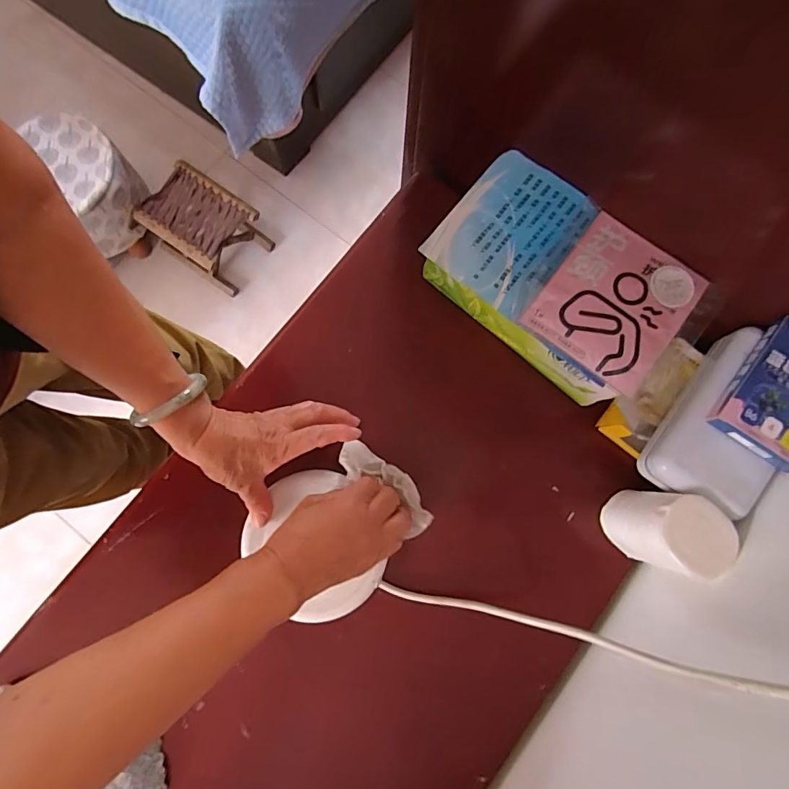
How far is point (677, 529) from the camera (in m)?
0.404
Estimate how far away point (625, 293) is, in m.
0.415
